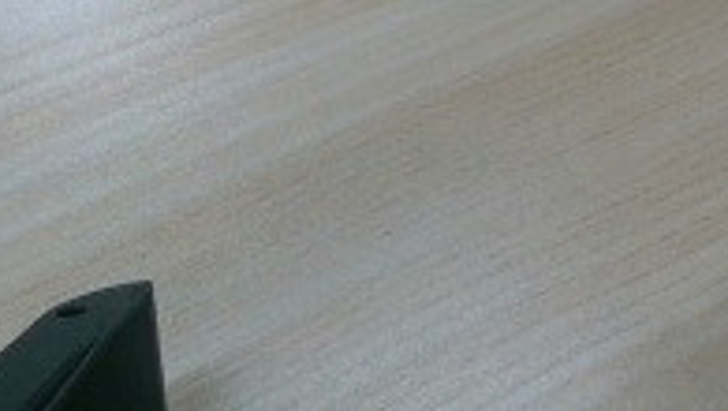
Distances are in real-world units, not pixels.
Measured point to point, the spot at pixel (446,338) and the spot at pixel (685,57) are 6.6 cm apart.
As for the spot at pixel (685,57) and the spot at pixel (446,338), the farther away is the spot at pixel (685,57).
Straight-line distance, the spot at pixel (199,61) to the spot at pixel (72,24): 2.5 cm.
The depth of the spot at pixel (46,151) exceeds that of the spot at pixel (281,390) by 2.4 cm.
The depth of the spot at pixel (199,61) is 14.0 cm.
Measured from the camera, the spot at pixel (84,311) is 8.2 cm away.
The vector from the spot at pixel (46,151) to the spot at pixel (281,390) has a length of 5.6 cm.
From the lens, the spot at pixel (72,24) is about 14.6 cm away.
